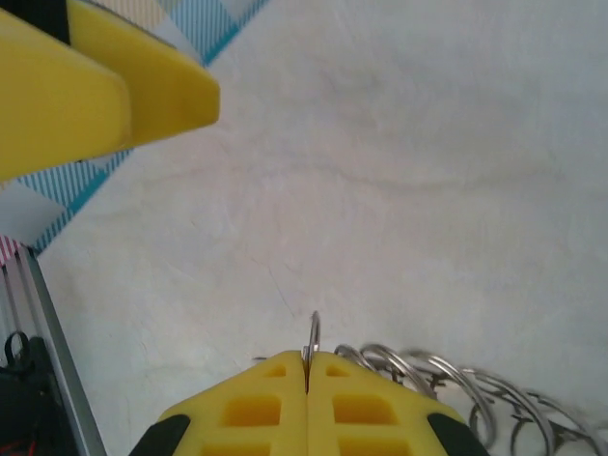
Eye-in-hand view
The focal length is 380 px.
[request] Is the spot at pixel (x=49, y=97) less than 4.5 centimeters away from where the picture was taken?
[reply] Nope
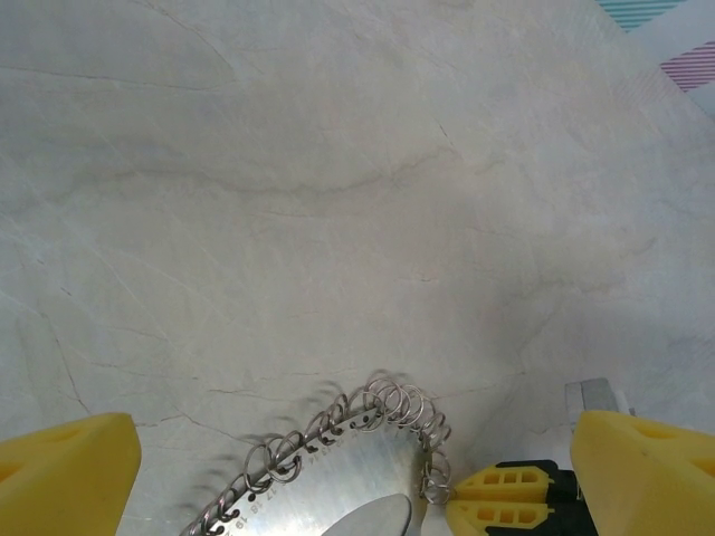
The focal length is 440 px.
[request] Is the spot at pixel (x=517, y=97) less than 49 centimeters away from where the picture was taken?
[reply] Yep
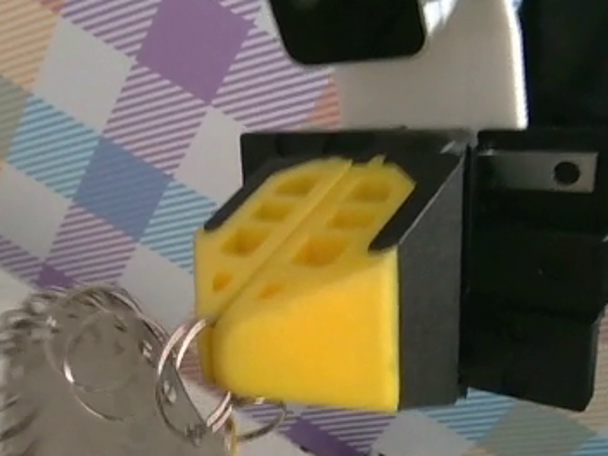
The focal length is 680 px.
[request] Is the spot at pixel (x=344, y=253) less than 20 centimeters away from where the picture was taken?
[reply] Yep
